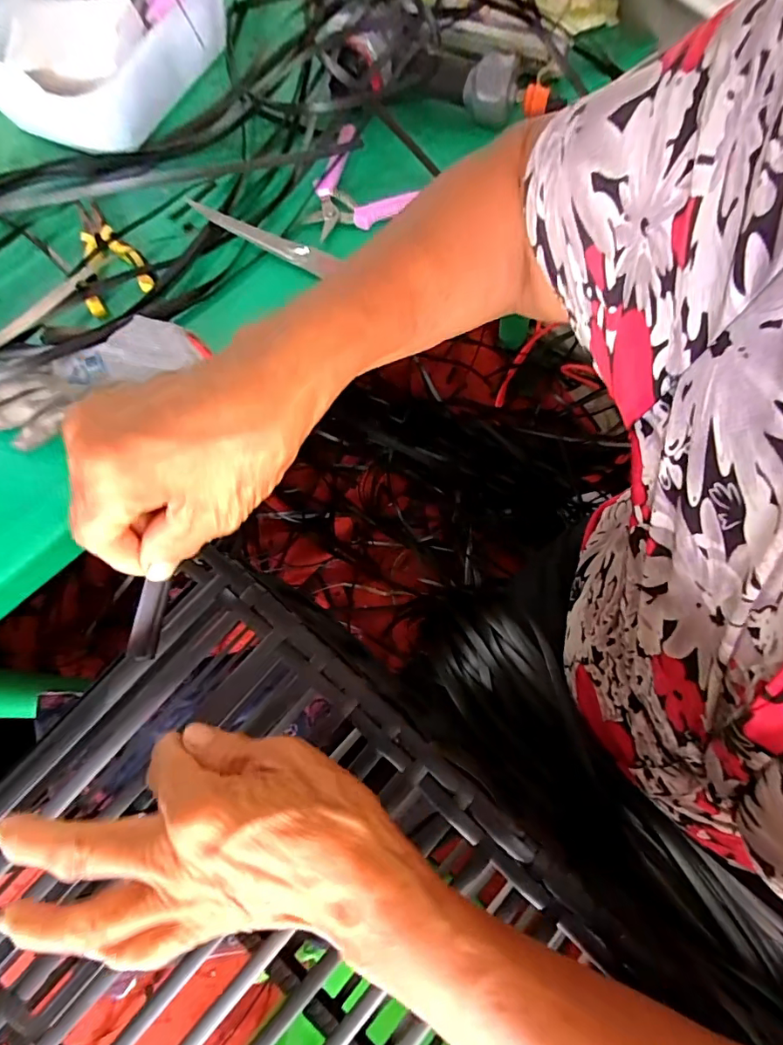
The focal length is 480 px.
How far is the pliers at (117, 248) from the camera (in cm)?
46.8
